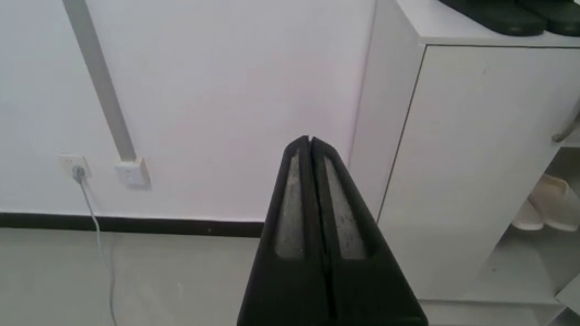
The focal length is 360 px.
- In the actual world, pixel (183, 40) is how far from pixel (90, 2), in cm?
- 17.3 centimetres.
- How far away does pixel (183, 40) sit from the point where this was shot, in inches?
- 26.7 inches.
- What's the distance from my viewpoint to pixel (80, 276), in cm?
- 93.4 centimetres.
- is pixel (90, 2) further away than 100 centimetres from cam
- No.
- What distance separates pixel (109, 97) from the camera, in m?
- 0.741 metres.
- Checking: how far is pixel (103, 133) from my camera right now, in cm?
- 81.1 centimetres.
